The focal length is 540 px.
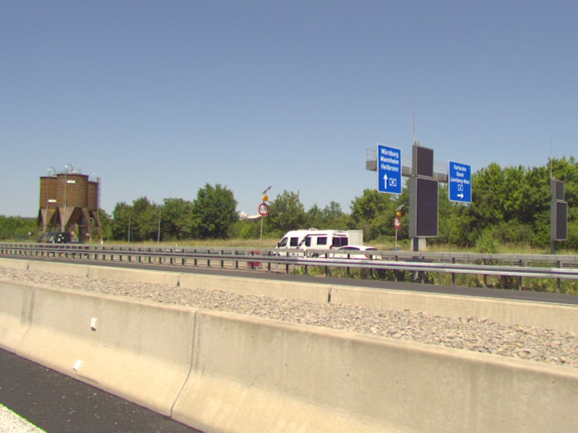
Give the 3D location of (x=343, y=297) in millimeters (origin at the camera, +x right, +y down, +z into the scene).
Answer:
(1538, 2173, 14629)

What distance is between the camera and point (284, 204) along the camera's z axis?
2776 inches

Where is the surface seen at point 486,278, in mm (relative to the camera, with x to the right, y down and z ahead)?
(7992, 2423, 20837)

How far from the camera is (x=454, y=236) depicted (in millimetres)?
67502

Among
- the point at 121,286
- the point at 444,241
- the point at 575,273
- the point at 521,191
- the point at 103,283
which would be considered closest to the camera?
the point at 121,286

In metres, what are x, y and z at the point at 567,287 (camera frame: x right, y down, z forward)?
(9.36, 2.34, 17.12)

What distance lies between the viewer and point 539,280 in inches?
770

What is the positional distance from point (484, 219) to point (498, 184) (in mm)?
4552

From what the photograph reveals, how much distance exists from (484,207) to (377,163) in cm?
3013

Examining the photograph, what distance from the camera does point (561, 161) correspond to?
59373 millimetres

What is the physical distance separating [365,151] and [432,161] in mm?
17359

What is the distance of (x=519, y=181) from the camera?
61.0 metres

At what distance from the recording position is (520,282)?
1797cm

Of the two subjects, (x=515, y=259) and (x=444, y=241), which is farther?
(x=444, y=241)

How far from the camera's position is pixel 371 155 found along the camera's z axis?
129ft

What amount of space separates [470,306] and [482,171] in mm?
58521

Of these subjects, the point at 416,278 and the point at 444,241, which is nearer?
the point at 416,278

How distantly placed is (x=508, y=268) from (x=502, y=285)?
1467 mm

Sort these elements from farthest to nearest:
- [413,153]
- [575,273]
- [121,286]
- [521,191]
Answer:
1. [521,191]
2. [413,153]
3. [575,273]
4. [121,286]

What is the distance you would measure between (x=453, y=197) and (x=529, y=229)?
768 inches

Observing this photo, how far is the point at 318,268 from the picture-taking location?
24.5 m

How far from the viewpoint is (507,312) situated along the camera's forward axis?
1115cm

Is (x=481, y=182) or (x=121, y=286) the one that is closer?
(x=121, y=286)
